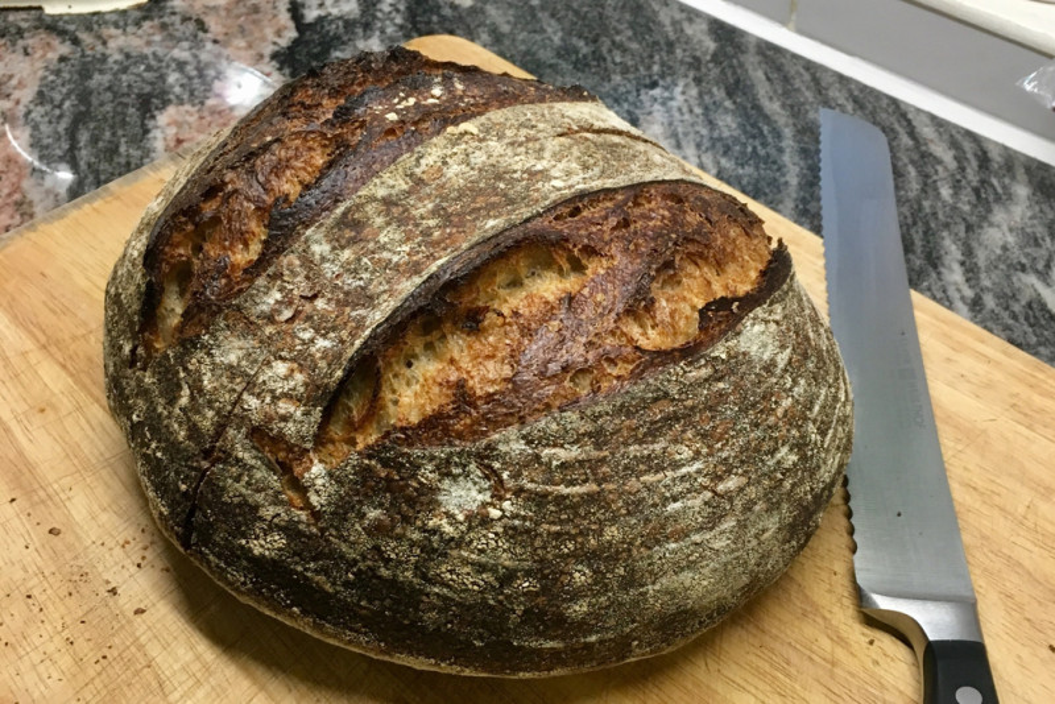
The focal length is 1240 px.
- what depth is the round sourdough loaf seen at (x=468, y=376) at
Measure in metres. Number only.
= 0.370
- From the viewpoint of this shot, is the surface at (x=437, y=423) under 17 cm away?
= No.
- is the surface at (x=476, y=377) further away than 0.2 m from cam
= Yes.
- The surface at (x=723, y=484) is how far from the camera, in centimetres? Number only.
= 37.3
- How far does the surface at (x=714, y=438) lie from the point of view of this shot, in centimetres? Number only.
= 37.2
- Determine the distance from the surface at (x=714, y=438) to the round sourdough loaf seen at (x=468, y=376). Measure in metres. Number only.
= 0.076
